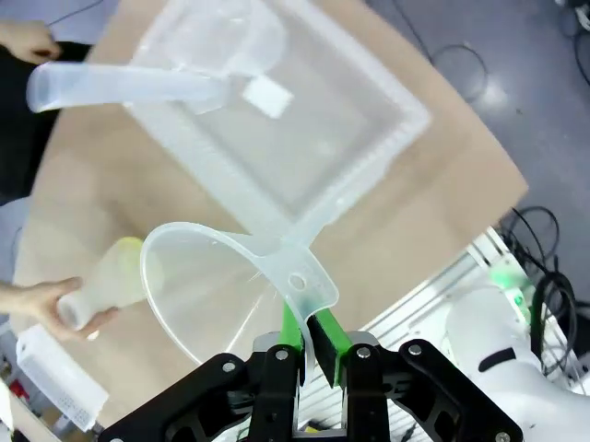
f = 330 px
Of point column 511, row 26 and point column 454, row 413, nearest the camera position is point column 454, row 413.
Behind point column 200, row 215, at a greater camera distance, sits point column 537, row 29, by 45 centimeters.
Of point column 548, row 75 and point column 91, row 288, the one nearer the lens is point column 91, row 288.
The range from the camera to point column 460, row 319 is 52 centimeters.
